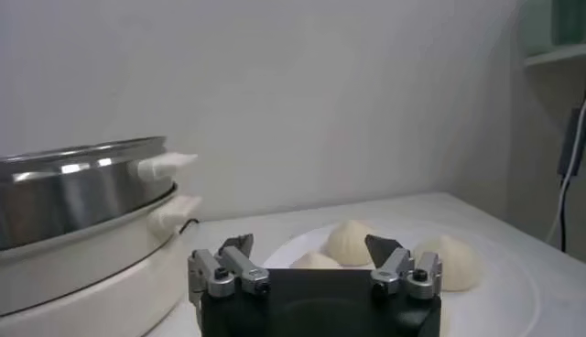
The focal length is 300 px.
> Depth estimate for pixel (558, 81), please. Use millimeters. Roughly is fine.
701
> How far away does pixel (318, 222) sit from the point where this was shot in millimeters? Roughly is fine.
623
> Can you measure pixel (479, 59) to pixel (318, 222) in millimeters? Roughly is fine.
511
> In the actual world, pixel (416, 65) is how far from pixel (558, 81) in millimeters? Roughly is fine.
368
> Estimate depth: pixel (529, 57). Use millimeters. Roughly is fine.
672
